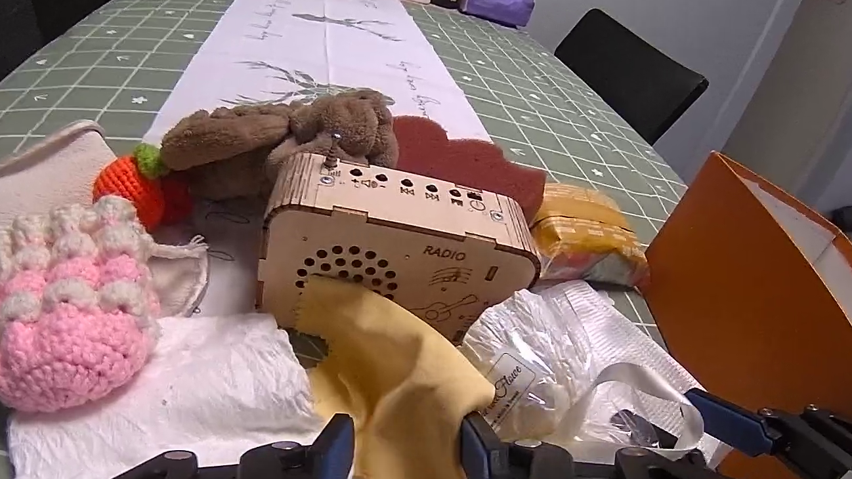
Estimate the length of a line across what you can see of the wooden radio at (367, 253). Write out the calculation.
Actual size ≈ 11.0 cm
Endpoints: (264, 234), (529, 285)
Apparent size = sqrt((529 - 264)^2 + (285 - 234)^2) = 270 px
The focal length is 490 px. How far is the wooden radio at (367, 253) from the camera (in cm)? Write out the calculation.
Distance from the camera = focal length * actual size / apparent size = 490 * 11.0 / 270 = 20.0 cm
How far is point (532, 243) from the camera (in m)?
0.198
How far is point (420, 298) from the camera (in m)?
0.207
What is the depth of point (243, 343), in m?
0.178
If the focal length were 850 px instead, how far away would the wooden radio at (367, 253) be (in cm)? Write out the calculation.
Distance from the camera = focal length * actual size / apparent size = 850 * 11.0 / 270 = 34.6 cm
